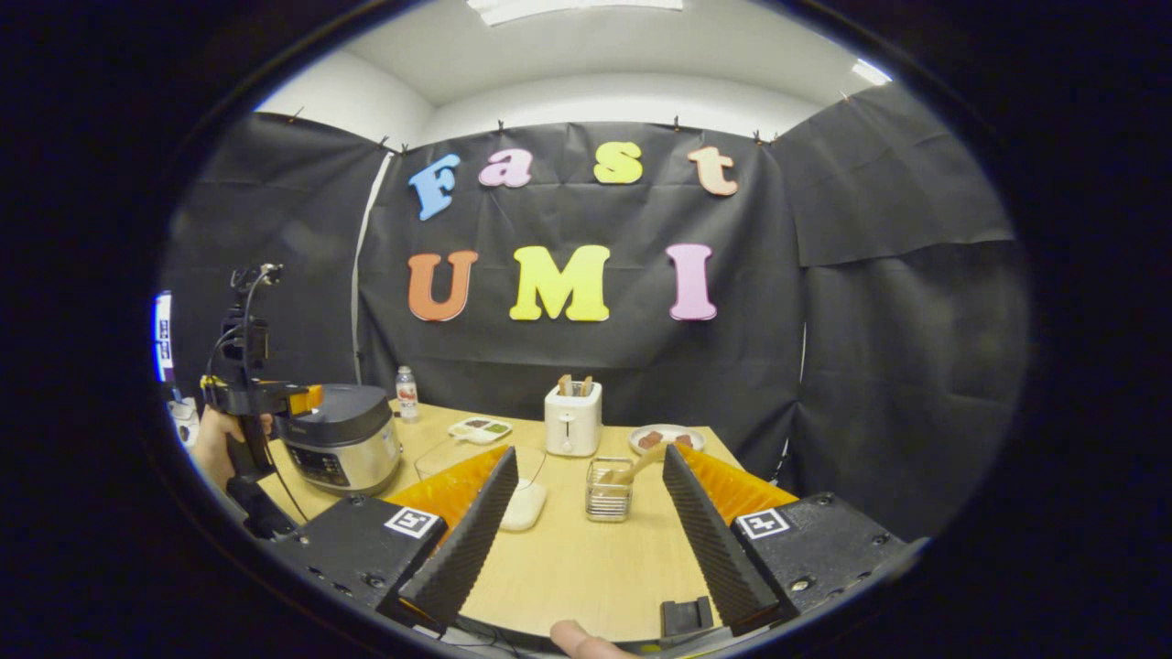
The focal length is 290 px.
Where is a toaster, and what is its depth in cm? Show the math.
Position in the image: (571, 410)
Opposite edges: (545, 418), (601, 418)
Span in the image = 601 − 545 = 56 px
True span ≈ 13.0 cm
Depth = focal length × true span / span in the image = 290 × 13.0 / 56 = 67.3 cm
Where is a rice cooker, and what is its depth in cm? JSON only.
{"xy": [348, 426], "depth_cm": 31.7}
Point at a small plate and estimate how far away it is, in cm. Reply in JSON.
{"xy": [665, 428], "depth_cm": 79.3}
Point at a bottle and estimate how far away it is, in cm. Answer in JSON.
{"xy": [405, 381], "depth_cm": 72.3}
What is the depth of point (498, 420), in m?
0.86
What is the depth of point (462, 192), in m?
0.98
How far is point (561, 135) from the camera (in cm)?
98.3
